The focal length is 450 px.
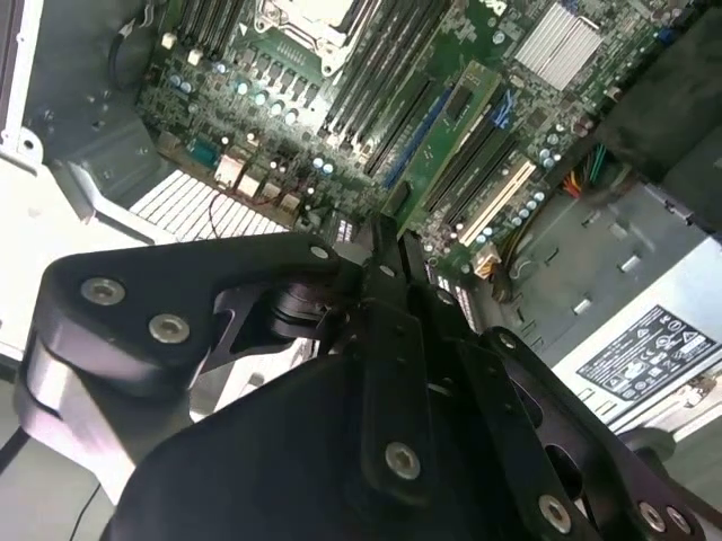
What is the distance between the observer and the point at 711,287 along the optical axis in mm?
242

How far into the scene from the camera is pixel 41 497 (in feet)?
5.06

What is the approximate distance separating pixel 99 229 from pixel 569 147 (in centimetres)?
33.8

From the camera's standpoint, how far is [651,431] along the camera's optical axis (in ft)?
1.78

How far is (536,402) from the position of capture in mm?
105

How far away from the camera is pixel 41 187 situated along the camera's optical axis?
9.24 inches

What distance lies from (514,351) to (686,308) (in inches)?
7.74

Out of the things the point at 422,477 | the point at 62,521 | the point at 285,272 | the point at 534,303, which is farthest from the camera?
the point at 62,521

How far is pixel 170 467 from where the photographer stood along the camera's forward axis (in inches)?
2.20

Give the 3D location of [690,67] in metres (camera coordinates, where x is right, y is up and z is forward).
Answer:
(0.196, 0.119, 0.261)

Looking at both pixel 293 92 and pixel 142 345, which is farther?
pixel 293 92

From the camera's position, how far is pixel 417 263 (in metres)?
0.14

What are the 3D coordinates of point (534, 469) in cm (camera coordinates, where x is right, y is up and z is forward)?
(2.9, -3.3, 7.2)

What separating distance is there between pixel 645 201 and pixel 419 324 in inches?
9.82

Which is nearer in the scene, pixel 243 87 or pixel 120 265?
pixel 120 265

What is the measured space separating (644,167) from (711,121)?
37 millimetres

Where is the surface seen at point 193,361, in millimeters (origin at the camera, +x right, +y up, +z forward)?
(-26, -15, 69)

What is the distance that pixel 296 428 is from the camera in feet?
0.23

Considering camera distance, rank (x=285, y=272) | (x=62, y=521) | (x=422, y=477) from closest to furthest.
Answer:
(x=422, y=477), (x=285, y=272), (x=62, y=521)

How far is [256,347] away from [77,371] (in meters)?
0.04

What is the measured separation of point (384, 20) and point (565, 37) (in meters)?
0.13

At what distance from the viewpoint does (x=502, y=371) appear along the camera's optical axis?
3.78 inches

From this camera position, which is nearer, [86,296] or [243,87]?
[86,296]
